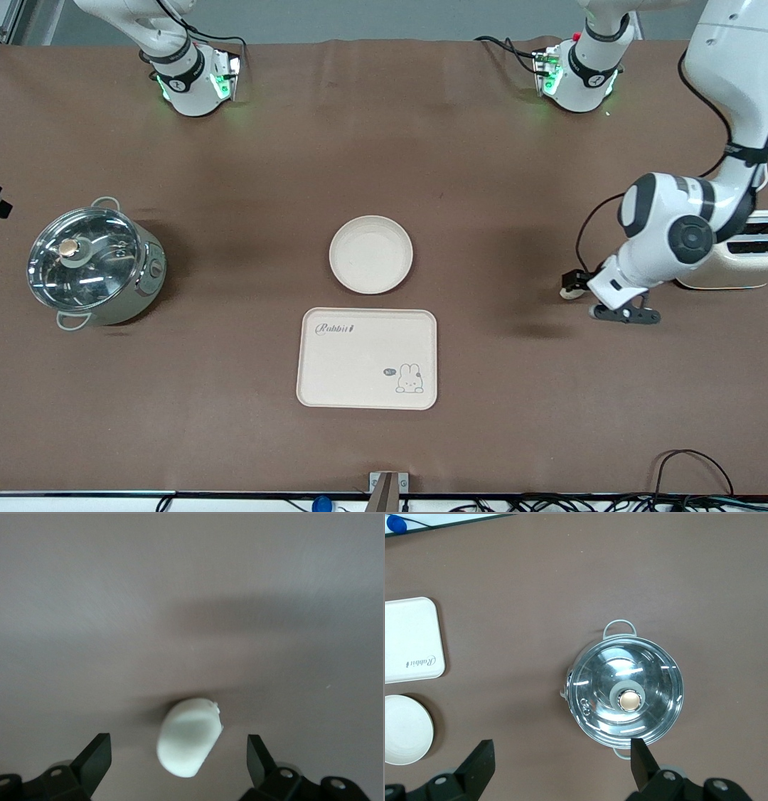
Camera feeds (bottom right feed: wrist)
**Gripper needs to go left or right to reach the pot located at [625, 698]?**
right

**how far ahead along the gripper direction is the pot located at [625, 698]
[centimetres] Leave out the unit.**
26.6

